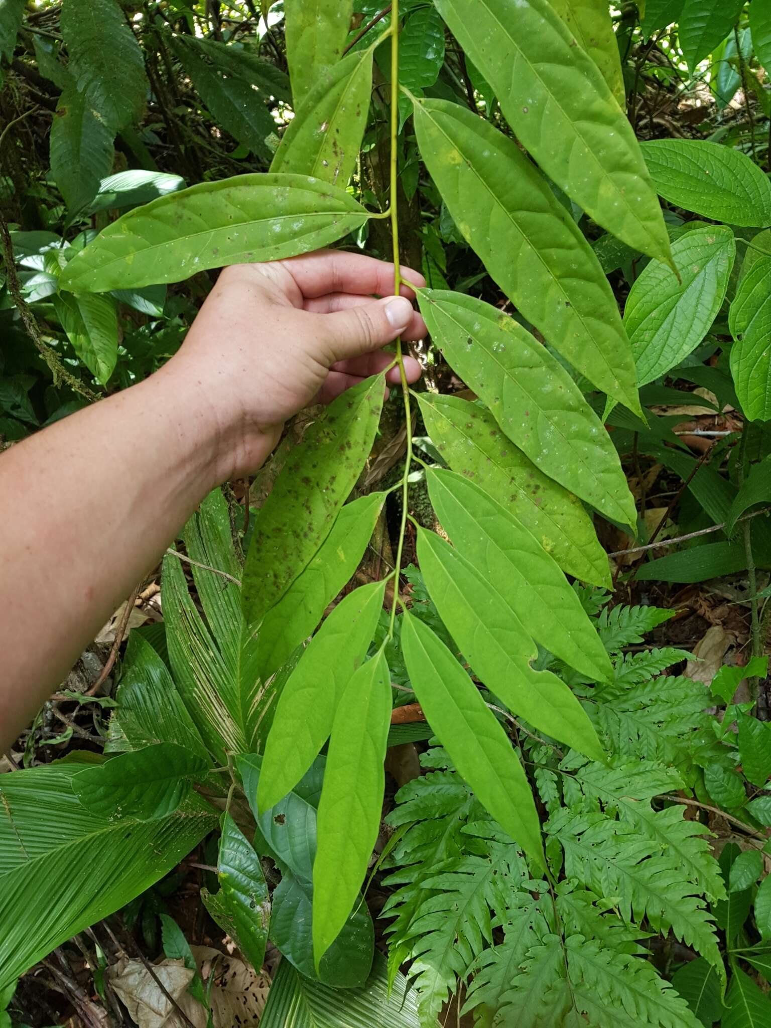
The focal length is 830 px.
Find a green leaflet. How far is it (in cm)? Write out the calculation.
Pixel: (351, 799)
Endpoints: (316, 966), (381, 648)
Size in pixels = √((381 − 316)² + (966 − 648)²) = 325 px
Real size ≈ 16.5 cm
Depth = focal length × real size / size in pixels = 830 × 16.5 / 325 = 42.1 cm
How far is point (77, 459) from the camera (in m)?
0.473
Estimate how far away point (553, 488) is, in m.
0.473
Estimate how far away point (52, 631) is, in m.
0.450
